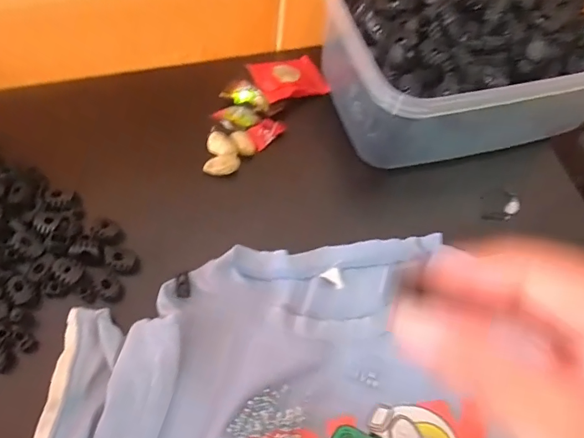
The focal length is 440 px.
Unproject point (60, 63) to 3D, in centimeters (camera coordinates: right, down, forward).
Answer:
(-20.5, -13.5, 38.3)

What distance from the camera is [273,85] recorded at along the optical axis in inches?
15.05

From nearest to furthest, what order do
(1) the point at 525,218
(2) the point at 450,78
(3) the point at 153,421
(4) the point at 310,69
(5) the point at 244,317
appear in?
(3) the point at 153,421 → (5) the point at 244,317 → (2) the point at 450,78 → (1) the point at 525,218 → (4) the point at 310,69

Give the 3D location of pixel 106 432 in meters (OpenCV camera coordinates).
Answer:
(-0.110, 0.126, 0.245)

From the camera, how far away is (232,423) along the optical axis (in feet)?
0.86

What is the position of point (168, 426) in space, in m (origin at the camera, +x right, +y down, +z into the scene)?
(-0.076, 0.128, 0.257)

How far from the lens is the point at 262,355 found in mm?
279

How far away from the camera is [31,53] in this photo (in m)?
0.37

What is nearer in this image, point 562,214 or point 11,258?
point 11,258

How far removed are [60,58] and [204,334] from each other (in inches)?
10.95

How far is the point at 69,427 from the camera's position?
0.821 ft

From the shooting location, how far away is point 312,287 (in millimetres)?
313

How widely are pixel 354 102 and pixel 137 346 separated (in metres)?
0.25

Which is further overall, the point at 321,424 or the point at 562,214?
the point at 562,214

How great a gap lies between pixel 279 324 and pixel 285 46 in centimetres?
27.1

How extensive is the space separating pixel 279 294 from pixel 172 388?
9.4cm

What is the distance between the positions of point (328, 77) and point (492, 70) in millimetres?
135

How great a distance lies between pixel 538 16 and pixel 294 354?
309mm

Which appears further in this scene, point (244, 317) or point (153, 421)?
point (244, 317)

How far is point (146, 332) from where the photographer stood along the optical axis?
0.26m

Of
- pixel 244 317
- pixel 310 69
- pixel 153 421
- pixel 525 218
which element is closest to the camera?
pixel 153 421

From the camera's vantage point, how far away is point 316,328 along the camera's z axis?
29.5 cm

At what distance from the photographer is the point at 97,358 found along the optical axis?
27.0cm
